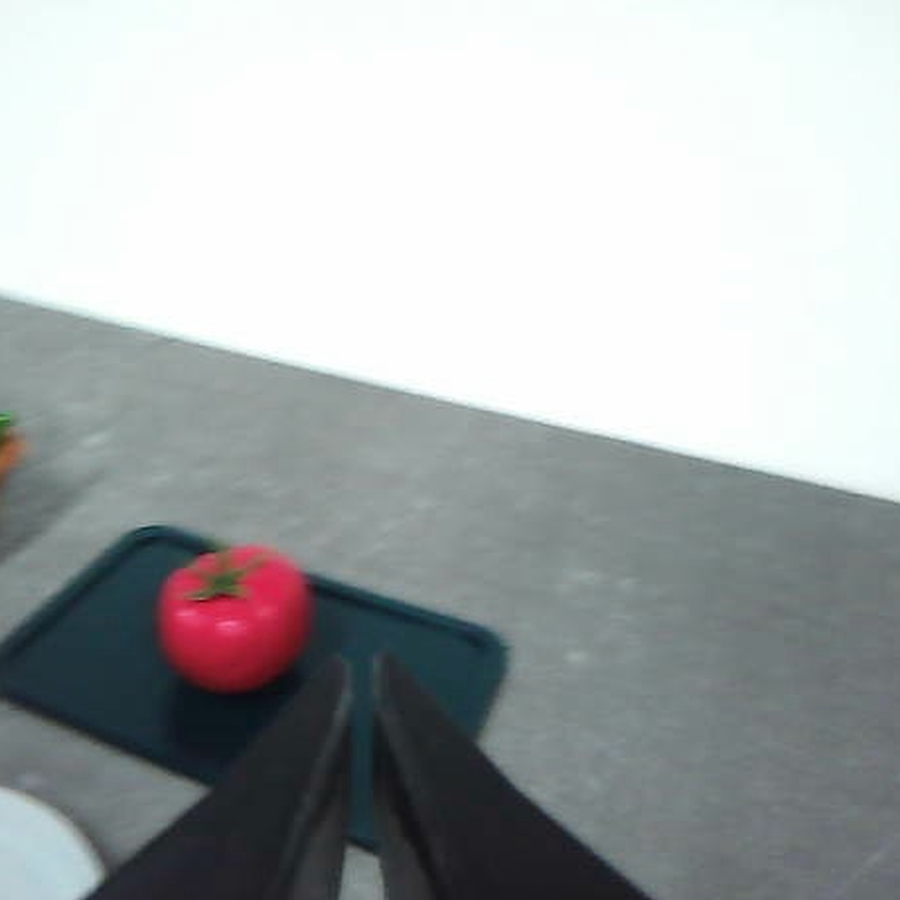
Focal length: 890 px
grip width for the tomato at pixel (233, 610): 7.9cm
